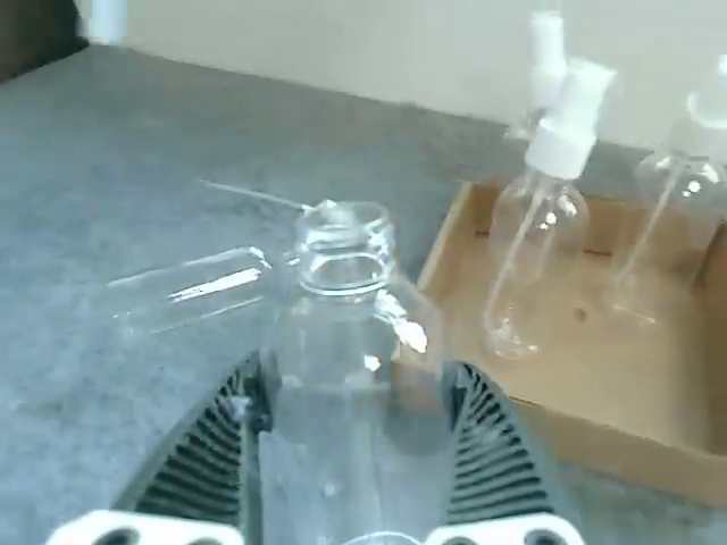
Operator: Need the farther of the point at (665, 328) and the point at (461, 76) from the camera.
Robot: The point at (461, 76)
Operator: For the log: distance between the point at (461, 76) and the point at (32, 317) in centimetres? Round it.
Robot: 38cm
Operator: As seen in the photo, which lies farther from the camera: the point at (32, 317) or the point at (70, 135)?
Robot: The point at (70, 135)
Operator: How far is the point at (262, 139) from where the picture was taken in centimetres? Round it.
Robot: 46cm
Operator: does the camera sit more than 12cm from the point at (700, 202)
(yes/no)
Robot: Yes
